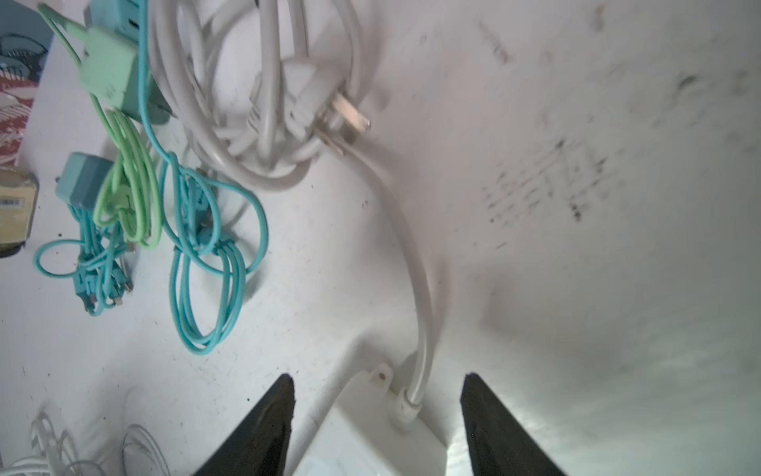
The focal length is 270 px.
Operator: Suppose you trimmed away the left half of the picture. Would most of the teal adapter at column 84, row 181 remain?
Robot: no
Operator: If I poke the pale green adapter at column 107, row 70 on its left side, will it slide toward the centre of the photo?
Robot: yes
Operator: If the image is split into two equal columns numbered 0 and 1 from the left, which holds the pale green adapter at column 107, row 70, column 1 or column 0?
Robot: column 0
